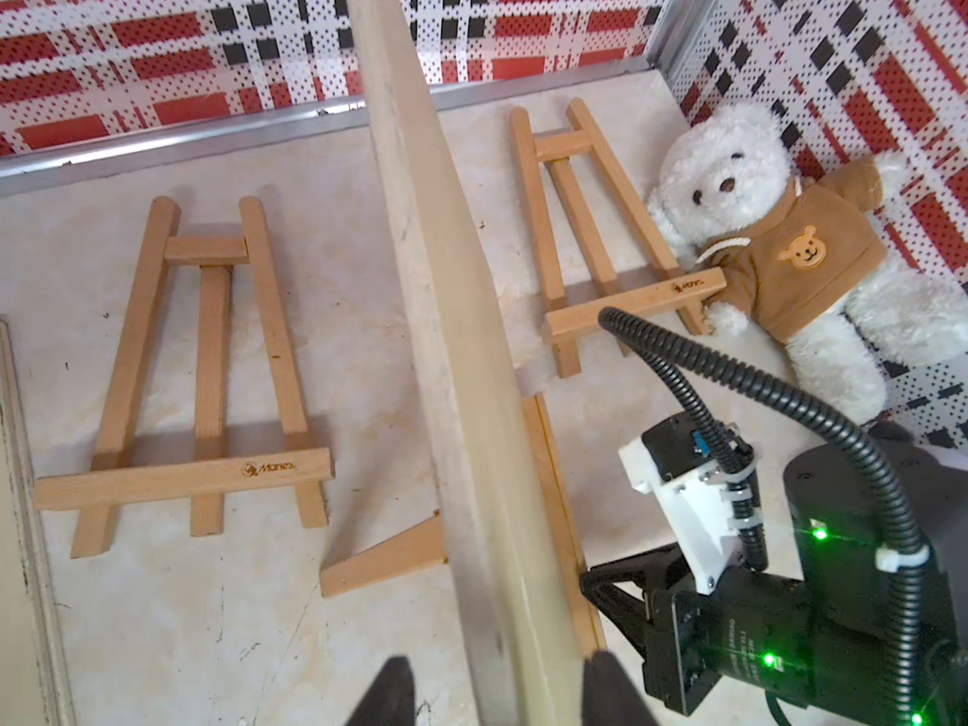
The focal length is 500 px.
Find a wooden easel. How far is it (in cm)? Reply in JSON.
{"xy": [112, 485], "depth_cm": 34.7}
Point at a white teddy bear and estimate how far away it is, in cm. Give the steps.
Position in the image: (790, 239)
Edges: (733, 104), (886, 386)
Apparent size = √((886 − 733)² + (386 − 104)²) = 321 px
Physical size ≈ 29.4 cm
Depth = focal length × physical size ÷ apparent size = 500 × 29.4 ÷ 321 = 45.8 cm
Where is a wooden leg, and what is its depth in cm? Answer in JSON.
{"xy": [147, 288], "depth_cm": 40.9}
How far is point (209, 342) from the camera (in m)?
0.42
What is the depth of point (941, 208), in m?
0.45
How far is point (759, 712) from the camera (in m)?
0.42
